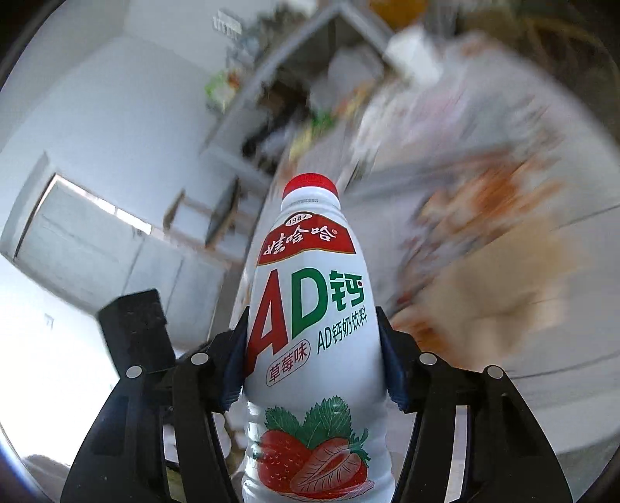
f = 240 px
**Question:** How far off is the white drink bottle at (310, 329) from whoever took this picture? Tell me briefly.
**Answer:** About 9 cm from the camera.

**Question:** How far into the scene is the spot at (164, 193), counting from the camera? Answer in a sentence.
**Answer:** It's about 158 cm away.

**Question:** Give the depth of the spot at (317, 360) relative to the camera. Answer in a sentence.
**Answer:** The depth is 8 cm.

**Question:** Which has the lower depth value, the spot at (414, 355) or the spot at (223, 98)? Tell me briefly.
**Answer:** Should be the spot at (414, 355).

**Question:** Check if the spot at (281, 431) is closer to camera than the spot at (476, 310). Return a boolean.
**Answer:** true

